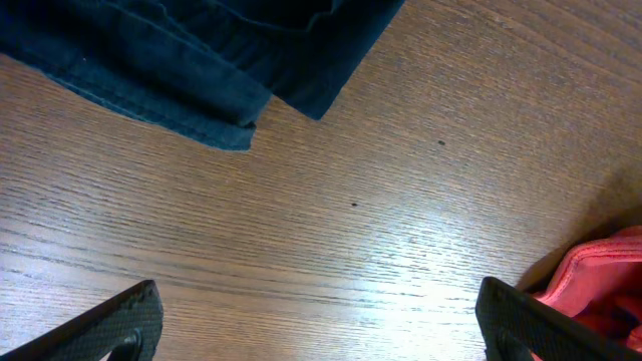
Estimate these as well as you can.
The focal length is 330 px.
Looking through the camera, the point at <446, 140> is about sixteen centimetres away.
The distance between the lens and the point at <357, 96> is fifteen centimetres.
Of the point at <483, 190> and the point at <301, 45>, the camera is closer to the point at <301, 45>.
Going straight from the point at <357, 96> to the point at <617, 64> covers thirteen centimetres.
